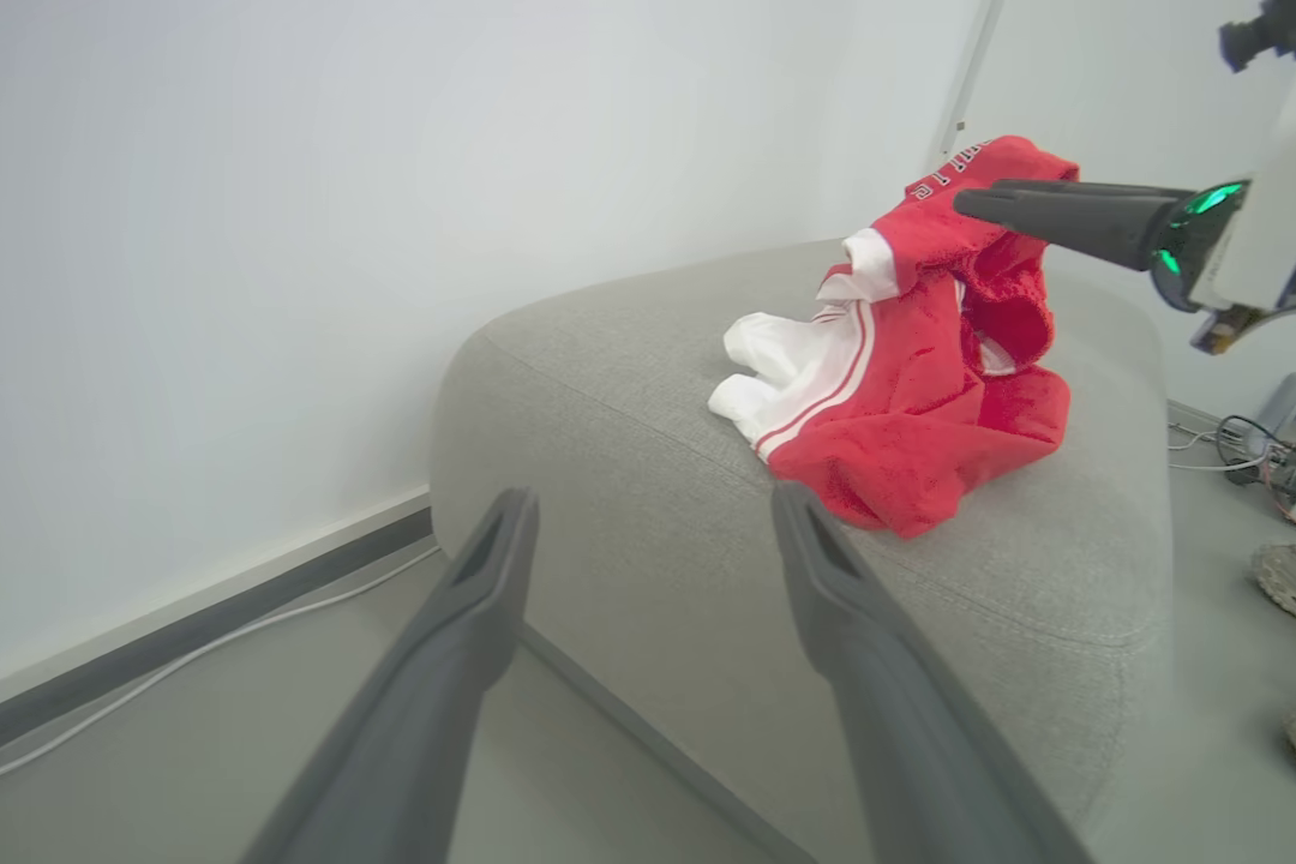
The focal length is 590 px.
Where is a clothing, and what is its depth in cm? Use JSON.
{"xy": [917, 407], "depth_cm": 33.6}
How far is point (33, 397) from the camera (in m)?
0.387
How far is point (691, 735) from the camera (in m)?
0.411
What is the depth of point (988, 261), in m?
0.372
